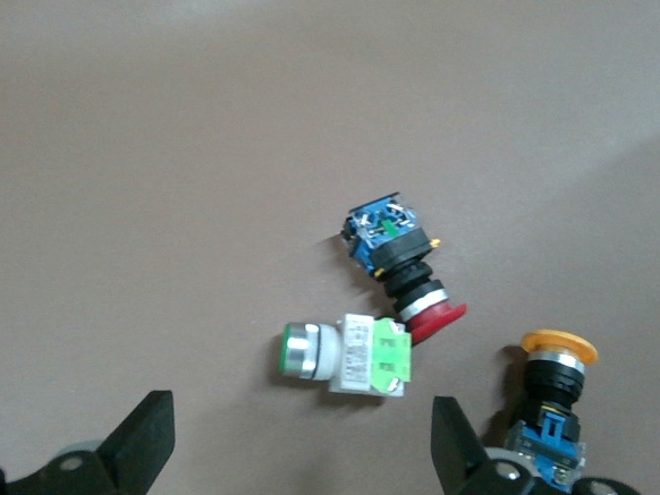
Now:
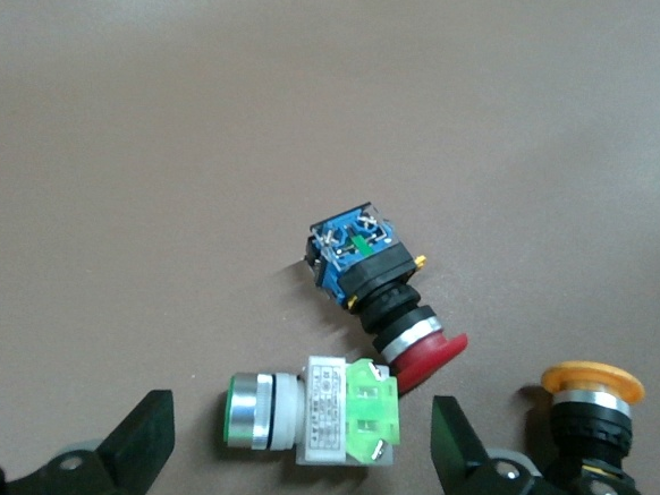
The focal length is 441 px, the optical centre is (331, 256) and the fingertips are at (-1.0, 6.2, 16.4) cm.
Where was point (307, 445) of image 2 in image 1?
[342, 377]
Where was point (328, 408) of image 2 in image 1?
[359, 352]
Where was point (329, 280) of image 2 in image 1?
[361, 253]
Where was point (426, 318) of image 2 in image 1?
[436, 290]
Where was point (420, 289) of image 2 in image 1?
[432, 263]
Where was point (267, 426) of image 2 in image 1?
[313, 362]
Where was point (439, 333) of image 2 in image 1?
[445, 302]
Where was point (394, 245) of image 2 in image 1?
[415, 229]
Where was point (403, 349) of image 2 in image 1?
[416, 312]
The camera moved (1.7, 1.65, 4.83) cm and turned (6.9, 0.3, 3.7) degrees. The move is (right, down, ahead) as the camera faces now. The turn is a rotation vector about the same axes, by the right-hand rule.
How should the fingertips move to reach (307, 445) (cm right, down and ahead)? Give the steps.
Same point in image 1: (342, 377)
Lens distortion: small
Without the rotation = (342, 377) rotated by (-6.9, -0.3, -3.7) degrees = (350, 435)
Parallax in x = 350 - 307 = 43 px
Pixels from centre = 350 - 331 = 19 px
Depth = (focal length * move right - pixels from centre * move ahead) / parallax = (441 * 1.7 - 19 * 4.83) / 43 = (749.7 - 91.77) / 43 = 657.93 / 43 = 15.3 cm
Right of the camera = (x - centre x) * depth / focal length = (307 - 331) * 15.3 / 441 = -0.8 cm
Down from the camera = (y - centre y) * depth / focal length = (445 - 256) * 15.3 / 441 = 6.6 cm
From the fingertips = (right, down, depth) - fingertips = (-0.8, 6.6, 15.3) - (-1.0, 6.2, 16.4) = (0.2, 0.4, -1.1) cm
Would the fingertips close on that exact spot? yes
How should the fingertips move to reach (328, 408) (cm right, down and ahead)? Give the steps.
Same point in image 1: (359, 352)
Lens distortion: small
Without the rotation = (359, 352) rotated by (-6.9, -0.3, -3.7) degrees = (366, 407)
Parallax in x = 366 - 328 = 38 px
Pixels from centre = 366 - 331 = 35 px
Depth = (focal length * move right - pixels from centre * move ahead) / parallax = (441 * 1.7 - 35 * 4.83) / 38 = (749.7 - 169.05) / 38 = 580.65 / 38 = 15.3 cm
Right of the camera = (x - centre x) * depth / focal length = (328 - 331) * 15.3 / 441 = -0.1 cm
Down from the camera = (y - centre y) * depth / focal length = (408 - 256) * 15.3 / 441 = 5.3 cm
From the fingertips = (right, down, depth) - fingertips = (-0.1, 5.3, 15.3) - (-1.0, 6.2, 16.4) = (0.9, -0.9, -1.1) cm
Would the fingertips close on that exact spot? yes
